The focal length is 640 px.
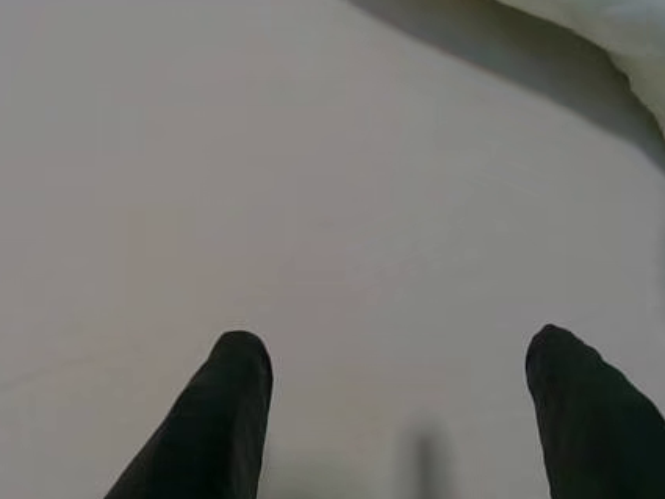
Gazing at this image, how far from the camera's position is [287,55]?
0.258m

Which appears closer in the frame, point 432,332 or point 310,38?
point 432,332

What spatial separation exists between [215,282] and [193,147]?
5.7cm

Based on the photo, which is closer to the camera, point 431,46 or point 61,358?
point 61,358

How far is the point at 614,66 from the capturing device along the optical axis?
0.253m

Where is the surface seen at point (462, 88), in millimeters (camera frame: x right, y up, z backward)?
(51, 63, -249)

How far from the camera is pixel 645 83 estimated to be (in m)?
0.228

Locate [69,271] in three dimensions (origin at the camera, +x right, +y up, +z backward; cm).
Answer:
(-8.3, -0.7, -20.4)

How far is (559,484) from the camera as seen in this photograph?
0.083 meters

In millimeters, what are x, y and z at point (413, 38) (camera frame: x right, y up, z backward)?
(33, 86, -263)

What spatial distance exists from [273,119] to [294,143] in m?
0.014

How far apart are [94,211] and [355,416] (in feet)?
0.365

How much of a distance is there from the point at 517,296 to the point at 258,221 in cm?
8.8

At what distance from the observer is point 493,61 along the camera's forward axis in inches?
10.10

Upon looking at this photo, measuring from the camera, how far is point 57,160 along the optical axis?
228mm

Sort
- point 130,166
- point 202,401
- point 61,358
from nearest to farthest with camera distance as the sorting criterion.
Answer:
point 202,401, point 61,358, point 130,166

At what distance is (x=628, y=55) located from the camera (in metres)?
0.214

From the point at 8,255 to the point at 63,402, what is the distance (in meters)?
0.056

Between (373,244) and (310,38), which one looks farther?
(310,38)

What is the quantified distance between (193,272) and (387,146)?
8.4 cm

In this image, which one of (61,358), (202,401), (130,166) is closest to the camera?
(202,401)

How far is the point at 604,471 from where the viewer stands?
0.071m

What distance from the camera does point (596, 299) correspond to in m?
0.201
